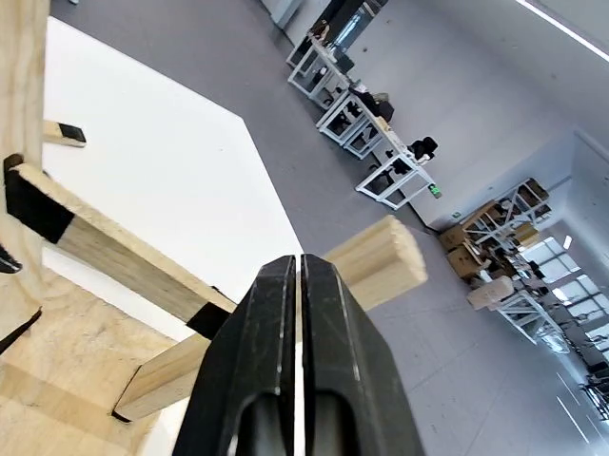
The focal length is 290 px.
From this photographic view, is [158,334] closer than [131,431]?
No

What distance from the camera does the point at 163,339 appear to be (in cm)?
24.9

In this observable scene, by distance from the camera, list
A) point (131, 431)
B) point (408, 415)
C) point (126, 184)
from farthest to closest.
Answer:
point (126, 184) > point (131, 431) > point (408, 415)

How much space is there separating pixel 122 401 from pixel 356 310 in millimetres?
207

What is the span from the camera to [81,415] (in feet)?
0.59

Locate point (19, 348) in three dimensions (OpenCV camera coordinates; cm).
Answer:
(-18.1, 6.6, 18.3)

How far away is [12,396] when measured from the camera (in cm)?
16.4

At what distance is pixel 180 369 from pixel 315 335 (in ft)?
0.50

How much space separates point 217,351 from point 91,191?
33.7cm

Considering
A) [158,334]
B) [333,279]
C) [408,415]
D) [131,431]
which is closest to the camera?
[408,415]

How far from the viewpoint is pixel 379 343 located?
62mm

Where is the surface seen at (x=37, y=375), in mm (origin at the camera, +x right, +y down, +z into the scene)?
(-166, 82, 179)

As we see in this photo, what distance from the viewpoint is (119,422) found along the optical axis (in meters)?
0.19

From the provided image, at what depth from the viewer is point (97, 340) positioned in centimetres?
21.4

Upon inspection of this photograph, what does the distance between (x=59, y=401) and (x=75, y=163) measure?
25.8cm

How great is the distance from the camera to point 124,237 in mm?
107

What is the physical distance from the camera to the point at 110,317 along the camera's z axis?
23.1 cm

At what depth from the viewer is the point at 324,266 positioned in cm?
8.1

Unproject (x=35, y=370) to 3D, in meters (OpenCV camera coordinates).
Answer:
(-0.168, 0.078, 0.180)

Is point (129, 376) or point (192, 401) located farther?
point (129, 376)

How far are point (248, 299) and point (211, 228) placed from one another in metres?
0.35

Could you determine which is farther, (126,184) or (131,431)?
(126,184)

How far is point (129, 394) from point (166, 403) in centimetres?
3.2
